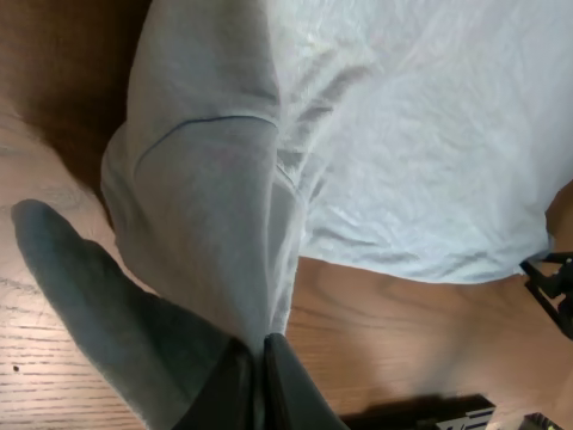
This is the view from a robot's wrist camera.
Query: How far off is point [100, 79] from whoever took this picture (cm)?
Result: 19.4 cm
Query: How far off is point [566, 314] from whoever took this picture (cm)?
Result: 46.3 cm
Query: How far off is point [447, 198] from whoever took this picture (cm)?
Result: 40.4 cm
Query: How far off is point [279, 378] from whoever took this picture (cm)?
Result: 6.9 cm
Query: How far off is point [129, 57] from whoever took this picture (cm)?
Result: 19.9 cm
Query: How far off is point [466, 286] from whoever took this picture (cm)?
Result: 48.0 cm
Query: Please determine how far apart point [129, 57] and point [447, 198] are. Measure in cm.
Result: 32.6 cm
